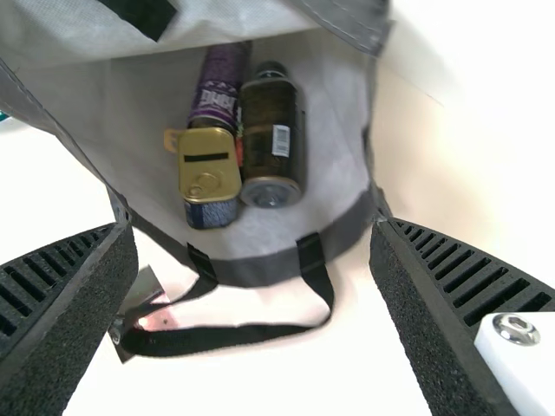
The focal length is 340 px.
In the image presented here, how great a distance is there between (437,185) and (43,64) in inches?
13.83

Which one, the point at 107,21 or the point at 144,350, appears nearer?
the point at 107,21

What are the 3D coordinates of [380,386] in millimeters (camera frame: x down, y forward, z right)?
(145, 273, 83)

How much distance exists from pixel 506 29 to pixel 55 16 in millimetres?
346

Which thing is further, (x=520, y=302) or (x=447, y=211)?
(x=447, y=211)

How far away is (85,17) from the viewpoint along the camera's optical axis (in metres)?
0.185

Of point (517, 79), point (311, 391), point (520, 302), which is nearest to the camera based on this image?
point (520, 302)

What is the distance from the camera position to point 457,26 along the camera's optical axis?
33.2cm

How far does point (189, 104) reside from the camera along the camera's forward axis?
0.406 meters

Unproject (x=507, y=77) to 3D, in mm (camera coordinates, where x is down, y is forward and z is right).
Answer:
(-124, 321, 219)

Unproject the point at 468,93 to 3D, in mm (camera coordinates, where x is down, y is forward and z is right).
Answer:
(-124, 365, 206)

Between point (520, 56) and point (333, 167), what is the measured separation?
0.631 feet

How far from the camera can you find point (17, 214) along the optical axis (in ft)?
1.250

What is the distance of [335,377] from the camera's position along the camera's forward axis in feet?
0.916

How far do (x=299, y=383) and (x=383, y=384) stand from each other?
68 mm

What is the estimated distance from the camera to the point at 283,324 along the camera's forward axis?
11.87 inches

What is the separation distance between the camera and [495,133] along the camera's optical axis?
36.6 centimetres

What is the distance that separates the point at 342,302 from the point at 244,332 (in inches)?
3.60

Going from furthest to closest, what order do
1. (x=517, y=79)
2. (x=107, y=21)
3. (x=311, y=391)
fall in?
(x=517, y=79)
(x=311, y=391)
(x=107, y=21)

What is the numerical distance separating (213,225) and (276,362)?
0.451ft

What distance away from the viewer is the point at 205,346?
298 millimetres

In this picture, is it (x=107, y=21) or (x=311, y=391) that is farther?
(x=311, y=391)

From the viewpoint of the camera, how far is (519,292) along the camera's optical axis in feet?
0.240
